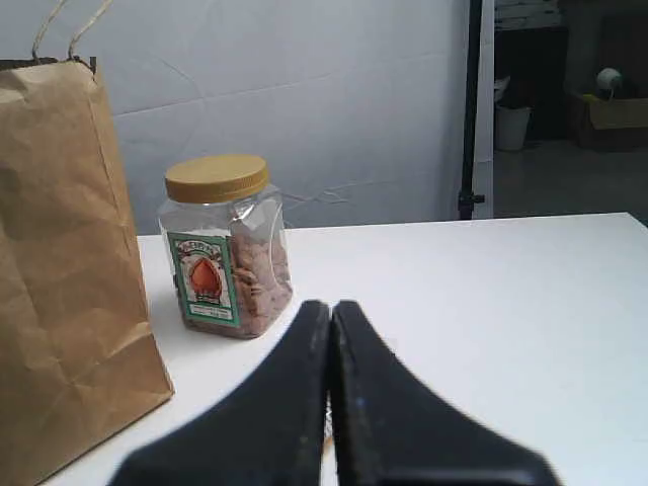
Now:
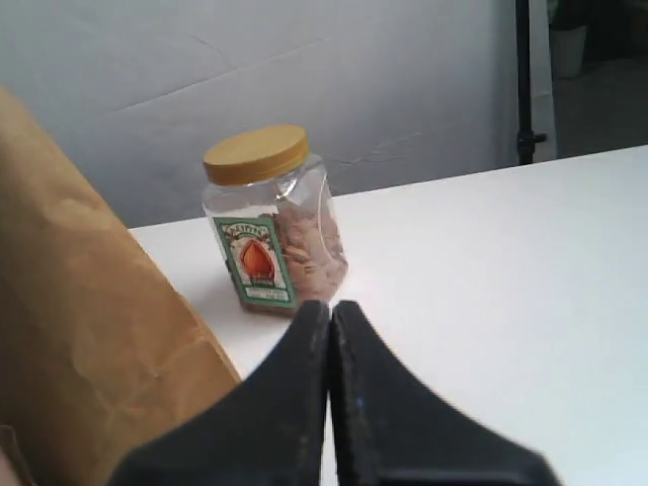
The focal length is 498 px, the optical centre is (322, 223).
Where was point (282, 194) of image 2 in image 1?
[239, 217]
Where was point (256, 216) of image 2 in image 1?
[210, 235]
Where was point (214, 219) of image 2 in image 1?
[167, 234]
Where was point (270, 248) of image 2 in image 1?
[220, 267]
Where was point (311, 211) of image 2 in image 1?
[263, 237]
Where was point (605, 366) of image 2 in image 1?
[513, 402]
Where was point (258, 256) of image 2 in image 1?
[207, 274]
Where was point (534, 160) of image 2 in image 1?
[473, 217]
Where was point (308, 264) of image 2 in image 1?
[255, 287]
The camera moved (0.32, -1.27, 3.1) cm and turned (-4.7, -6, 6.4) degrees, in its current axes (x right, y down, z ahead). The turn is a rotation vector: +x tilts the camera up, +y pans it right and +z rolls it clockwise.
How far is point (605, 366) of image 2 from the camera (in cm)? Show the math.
Match in image 1: (513, 402)
Lens distortion: small
With the camera's turn undone = (513, 402) rotated by (4.7, 6, -6.4) degrees = (587, 339)
Parallax in y = 339 - 366 = -27 px
Pixels from centre = 339 - 223 = 116 px
Depth = (focal length * move down - pixels from centre * move ahead) / parallax = (498 * (-1.27) - 116 * 3.1) / (-27) = (-632.46 - 359.6) / (-27) = -992.06 / (-27) = 36.7 cm
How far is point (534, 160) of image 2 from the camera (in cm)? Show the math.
Match in image 1: (473, 217)
Lens distortion: small
With the camera's turn undone = (473, 217) rotated by (4.7, 6, -6.4) degrees = (529, 154)
Parallax in y = 154 - 160 = -6 px, too small to triangulate
Depth by eye: about 101.0 cm
